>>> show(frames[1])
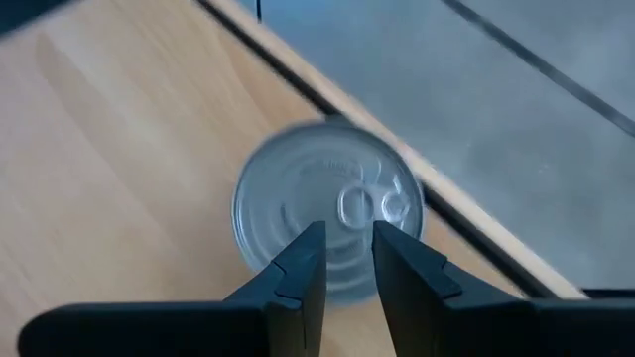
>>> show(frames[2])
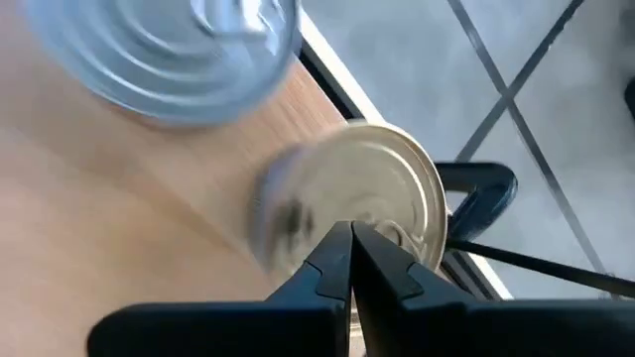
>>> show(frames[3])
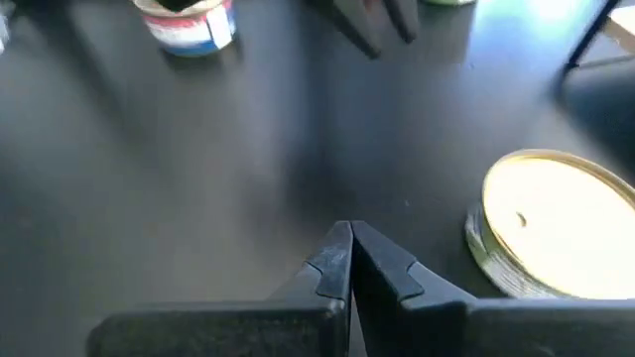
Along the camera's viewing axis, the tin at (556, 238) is 14.9 centimeters out.
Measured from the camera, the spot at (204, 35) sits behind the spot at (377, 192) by 7.8 centimeters.
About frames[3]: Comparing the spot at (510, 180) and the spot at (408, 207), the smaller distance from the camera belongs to the spot at (510, 180).
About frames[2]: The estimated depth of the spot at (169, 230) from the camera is 14.3 centimeters.
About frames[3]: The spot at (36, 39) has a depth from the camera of 33.3 centimeters.
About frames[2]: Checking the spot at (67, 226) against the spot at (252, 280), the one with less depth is the spot at (67, 226).
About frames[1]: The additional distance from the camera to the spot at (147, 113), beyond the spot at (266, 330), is 15.8 centimeters.
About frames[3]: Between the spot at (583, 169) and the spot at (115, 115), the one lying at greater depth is the spot at (115, 115).
